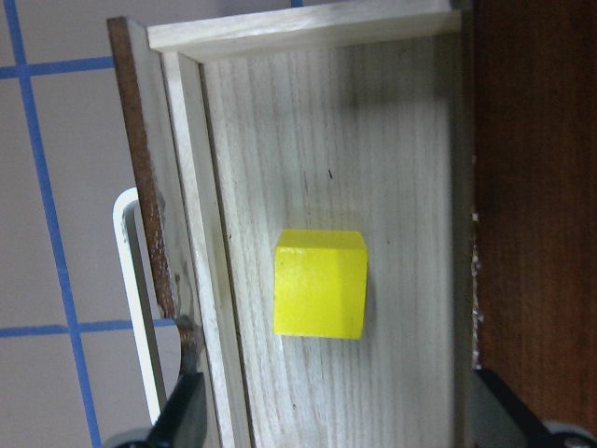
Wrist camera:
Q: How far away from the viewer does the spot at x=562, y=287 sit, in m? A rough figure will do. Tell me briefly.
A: The range from the camera to the spot at x=562, y=287 is 0.19 m.
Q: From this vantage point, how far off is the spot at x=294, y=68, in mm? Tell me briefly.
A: The camera is separated from the spot at x=294, y=68 by 250 mm.
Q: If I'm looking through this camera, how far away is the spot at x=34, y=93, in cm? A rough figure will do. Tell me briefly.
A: In camera coordinates, the spot at x=34, y=93 has a depth of 38 cm.
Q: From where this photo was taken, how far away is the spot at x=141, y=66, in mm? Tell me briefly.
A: The spot at x=141, y=66 is at a depth of 196 mm.
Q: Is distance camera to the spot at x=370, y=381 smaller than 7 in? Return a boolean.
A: False
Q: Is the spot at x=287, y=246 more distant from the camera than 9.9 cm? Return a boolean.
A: True
